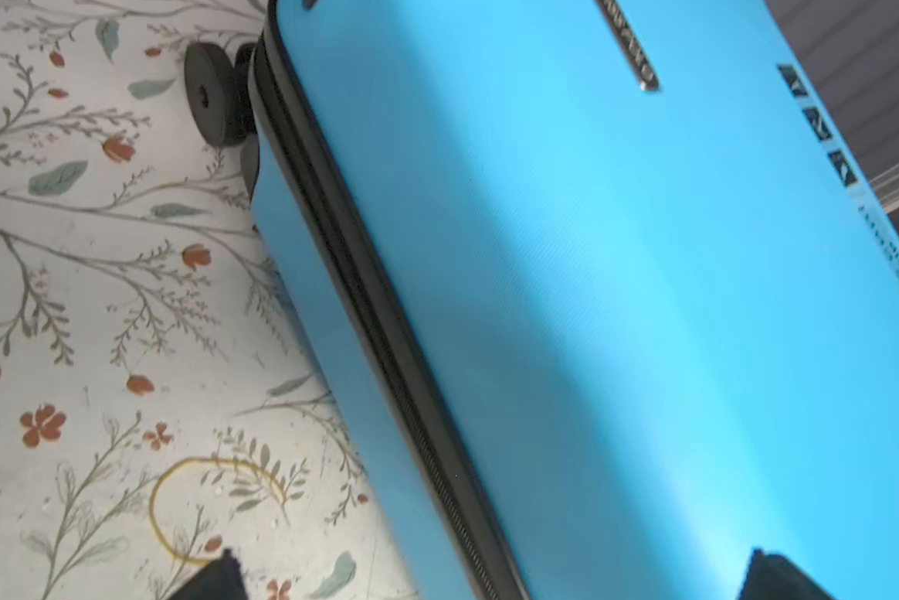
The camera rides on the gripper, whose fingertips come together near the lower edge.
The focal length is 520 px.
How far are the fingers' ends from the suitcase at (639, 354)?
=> 7.8 cm.
